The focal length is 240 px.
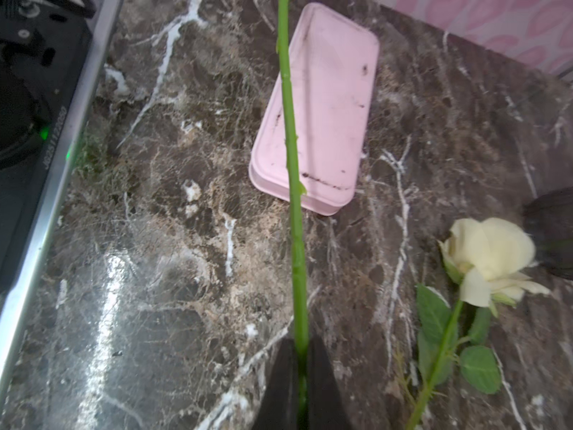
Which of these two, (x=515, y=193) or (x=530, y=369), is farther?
(x=515, y=193)

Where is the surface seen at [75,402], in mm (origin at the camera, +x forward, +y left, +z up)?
(144, 122, -101)

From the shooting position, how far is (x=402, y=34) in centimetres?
32.6

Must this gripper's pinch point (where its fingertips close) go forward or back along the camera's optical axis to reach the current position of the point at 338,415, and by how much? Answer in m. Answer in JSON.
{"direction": "back", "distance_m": 0.036}

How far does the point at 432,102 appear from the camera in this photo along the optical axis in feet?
1.001

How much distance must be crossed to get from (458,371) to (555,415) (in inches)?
4.85

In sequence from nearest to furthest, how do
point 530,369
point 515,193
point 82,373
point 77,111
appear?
point 82,373 → point 77,111 → point 530,369 → point 515,193

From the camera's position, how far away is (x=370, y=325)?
20.3 cm

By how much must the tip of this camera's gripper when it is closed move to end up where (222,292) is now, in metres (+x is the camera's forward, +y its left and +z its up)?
(0.085, 0.051, -0.003)

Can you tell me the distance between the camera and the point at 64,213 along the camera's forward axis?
168 mm

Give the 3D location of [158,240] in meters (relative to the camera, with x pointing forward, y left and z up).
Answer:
(0.178, 0.092, -0.017)

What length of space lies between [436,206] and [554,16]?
0.411m

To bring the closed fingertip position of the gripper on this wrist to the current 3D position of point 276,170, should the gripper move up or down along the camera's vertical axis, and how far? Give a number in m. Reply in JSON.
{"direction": "up", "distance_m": 0.083}

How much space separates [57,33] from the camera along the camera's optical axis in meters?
0.187

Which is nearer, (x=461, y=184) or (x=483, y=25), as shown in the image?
(x=461, y=184)

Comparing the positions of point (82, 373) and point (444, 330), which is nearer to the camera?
point (82, 373)

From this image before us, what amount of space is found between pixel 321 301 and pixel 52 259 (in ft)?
0.609

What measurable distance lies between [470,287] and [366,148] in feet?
0.499

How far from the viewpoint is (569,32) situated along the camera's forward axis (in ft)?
1.271

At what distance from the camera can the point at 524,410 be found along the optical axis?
220mm

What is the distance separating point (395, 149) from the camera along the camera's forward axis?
10.40 inches

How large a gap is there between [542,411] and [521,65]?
0.479 m

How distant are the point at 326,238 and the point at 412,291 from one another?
97mm

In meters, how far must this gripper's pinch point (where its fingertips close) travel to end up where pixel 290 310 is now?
0.095

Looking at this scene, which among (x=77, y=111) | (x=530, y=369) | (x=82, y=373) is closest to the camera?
(x=82, y=373)

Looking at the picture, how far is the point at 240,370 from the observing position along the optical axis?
16.9 centimetres

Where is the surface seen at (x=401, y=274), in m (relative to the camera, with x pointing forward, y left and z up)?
(0.224, -0.110, -0.053)
